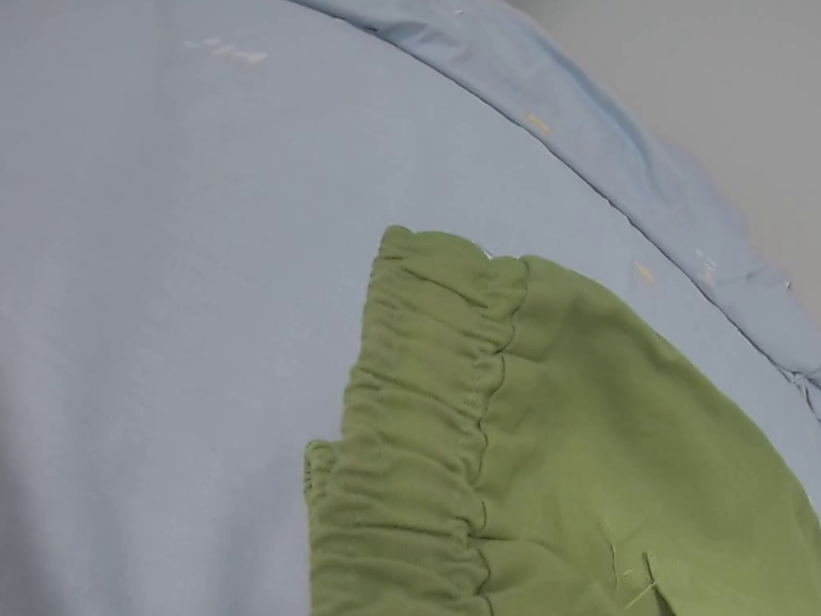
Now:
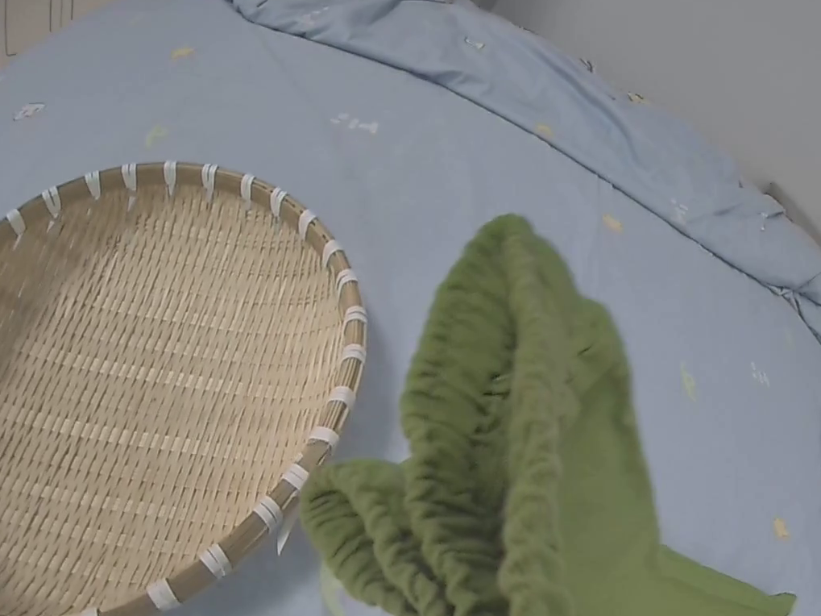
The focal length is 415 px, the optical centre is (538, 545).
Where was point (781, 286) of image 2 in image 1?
[794, 372]
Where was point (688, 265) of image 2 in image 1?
[722, 343]
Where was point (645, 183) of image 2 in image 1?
[667, 223]
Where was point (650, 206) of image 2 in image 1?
[672, 256]
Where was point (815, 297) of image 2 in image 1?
out of view
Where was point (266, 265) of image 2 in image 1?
out of view
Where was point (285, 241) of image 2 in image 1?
out of view
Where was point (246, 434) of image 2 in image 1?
out of view
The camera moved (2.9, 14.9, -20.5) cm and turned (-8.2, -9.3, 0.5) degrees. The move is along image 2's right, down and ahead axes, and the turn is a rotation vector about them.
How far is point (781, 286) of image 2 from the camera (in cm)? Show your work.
Same point in image 1: (794, 372)
Lens distortion: too large to triangulate
Depth by eye ≈ 69.1 cm
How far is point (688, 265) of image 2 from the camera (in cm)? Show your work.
Same point in image 1: (722, 343)
Lens distortion: too large to triangulate
Depth by eye ≈ 53.1 cm
